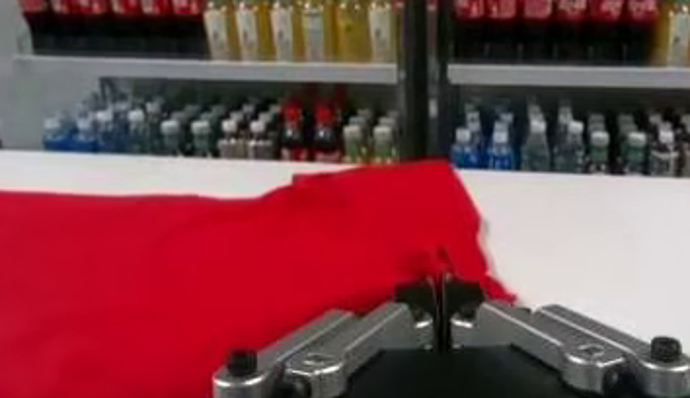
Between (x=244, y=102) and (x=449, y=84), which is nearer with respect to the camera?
(x=449, y=84)

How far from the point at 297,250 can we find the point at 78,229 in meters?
0.185

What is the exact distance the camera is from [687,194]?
54.3 centimetres

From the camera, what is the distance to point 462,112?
5.088 feet

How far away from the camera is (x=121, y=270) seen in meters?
0.488

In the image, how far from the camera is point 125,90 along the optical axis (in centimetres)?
183.6

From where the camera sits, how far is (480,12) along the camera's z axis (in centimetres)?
131.4

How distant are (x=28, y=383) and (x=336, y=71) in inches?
43.17

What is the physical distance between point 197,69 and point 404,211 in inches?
41.43

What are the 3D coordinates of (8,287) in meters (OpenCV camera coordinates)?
(-0.224, 0.060, 0.482)

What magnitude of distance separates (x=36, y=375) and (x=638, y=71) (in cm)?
120.1

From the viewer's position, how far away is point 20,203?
23.89 inches

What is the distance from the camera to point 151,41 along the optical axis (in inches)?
60.25

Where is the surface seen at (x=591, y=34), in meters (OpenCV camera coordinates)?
(0.513, -0.344, 1.280)

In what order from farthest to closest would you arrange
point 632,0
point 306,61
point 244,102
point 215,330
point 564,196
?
point 244,102 → point 306,61 → point 632,0 → point 564,196 → point 215,330

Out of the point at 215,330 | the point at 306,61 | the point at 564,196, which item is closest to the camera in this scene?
the point at 215,330

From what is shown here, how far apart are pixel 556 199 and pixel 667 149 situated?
0.899 m

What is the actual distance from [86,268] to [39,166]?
240 mm

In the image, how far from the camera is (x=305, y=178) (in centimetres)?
60.5

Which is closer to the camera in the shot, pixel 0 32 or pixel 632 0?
pixel 632 0

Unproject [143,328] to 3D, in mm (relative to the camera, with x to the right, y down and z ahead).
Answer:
(-118, 78, 415)

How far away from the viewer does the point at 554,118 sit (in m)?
1.498

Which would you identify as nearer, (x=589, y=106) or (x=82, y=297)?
(x=82, y=297)
